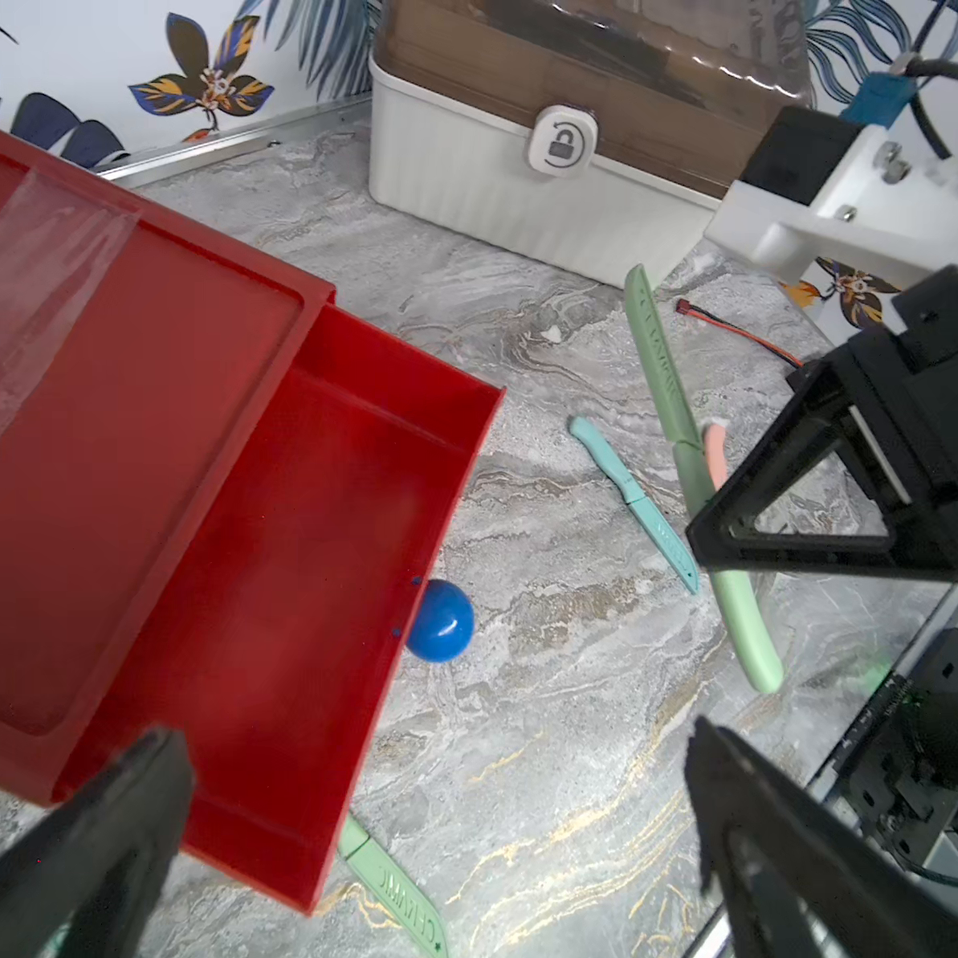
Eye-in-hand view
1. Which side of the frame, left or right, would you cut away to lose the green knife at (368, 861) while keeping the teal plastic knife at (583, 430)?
left
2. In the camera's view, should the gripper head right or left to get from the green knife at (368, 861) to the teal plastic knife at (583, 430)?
right
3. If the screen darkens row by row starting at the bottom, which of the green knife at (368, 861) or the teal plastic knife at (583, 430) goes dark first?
the green knife
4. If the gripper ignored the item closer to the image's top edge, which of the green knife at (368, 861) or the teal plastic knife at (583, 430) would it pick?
the green knife
